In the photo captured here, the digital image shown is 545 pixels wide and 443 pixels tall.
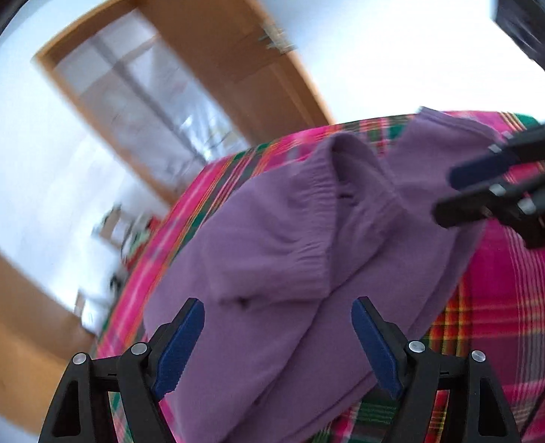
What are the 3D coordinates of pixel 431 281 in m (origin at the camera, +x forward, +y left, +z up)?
(0.124, -0.106, -0.038)

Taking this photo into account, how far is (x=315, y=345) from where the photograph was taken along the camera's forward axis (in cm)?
13.8

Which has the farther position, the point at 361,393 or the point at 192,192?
the point at 192,192

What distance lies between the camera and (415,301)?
0.12 metres

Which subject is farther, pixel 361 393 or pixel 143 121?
pixel 143 121

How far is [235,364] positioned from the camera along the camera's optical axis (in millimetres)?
148

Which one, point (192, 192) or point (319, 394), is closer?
point (319, 394)

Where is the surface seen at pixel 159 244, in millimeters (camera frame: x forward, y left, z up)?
(425, 228, -44)

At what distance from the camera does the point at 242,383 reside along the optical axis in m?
0.13

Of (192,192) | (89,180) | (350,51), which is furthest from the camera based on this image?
(89,180)

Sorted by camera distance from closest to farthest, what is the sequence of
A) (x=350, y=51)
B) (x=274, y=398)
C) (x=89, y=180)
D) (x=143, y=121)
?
(x=274, y=398) < (x=350, y=51) < (x=89, y=180) < (x=143, y=121)

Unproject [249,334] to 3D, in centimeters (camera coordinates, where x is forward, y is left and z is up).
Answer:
(16.0, 1.8, -8.5)

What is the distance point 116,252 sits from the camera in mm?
1197

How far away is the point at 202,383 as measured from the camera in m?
0.14

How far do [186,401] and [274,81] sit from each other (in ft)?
3.70

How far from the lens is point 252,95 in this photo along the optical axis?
1071 mm

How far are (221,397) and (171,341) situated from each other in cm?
10.0

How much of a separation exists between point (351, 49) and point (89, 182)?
5.068 ft

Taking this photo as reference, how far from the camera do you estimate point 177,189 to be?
1.67m

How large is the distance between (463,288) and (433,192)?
9.2cm

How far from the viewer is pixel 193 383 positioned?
0.477 feet

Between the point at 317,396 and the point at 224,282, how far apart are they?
0.11m

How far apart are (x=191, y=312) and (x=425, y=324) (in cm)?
13.9
